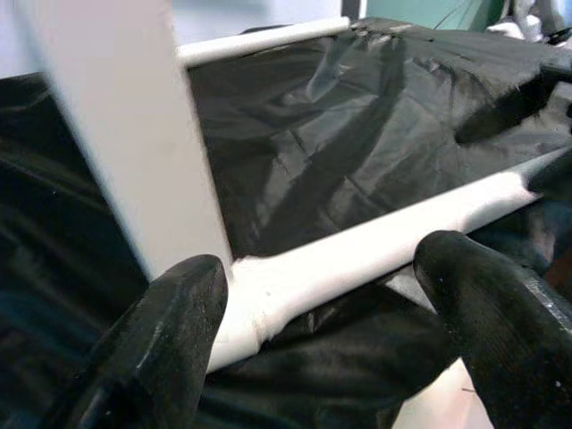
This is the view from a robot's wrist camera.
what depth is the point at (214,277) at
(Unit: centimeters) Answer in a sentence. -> In this image, the depth of the point at (214,277) is roughly 9 cm.
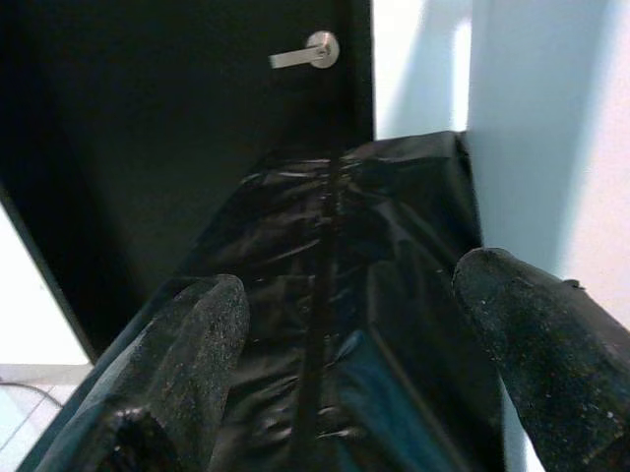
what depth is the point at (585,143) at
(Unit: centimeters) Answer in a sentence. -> In this image, the depth of the point at (585,143) is roughly 16 cm.
